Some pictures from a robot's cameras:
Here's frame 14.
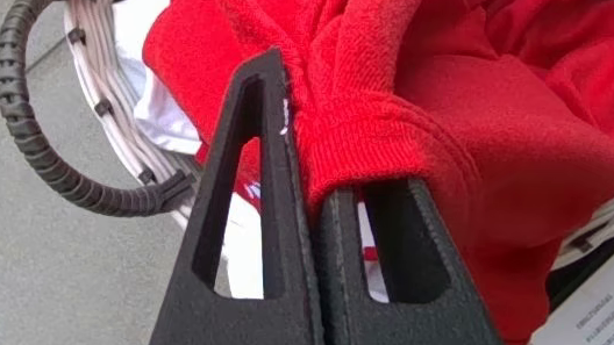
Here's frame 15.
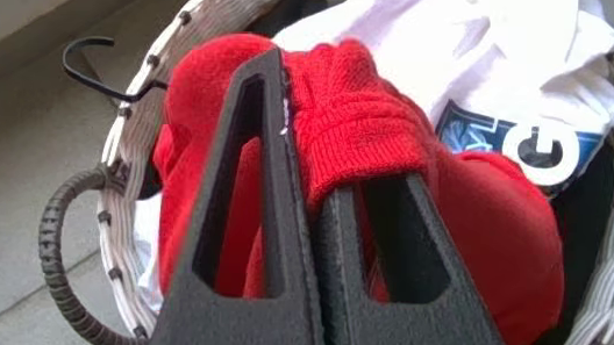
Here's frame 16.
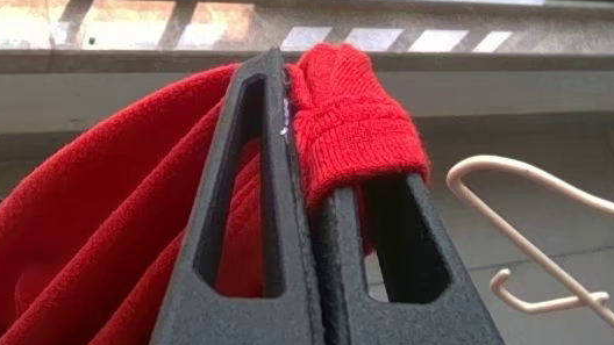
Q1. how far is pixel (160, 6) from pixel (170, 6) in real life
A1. It's about 0.5 in.

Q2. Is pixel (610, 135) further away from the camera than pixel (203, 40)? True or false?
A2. true

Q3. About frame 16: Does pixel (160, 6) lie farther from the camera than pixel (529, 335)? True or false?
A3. false

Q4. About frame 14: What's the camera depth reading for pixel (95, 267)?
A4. I'd estimate 27.8 in.

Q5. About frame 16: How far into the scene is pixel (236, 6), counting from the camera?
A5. Looks like 36.8 in.

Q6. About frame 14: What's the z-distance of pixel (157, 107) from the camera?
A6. Depth: 15.0 in.

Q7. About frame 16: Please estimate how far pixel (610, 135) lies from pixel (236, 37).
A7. About 36.9 in, straight-line.

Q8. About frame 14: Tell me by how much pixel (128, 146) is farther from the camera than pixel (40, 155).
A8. 2.7 in behind.

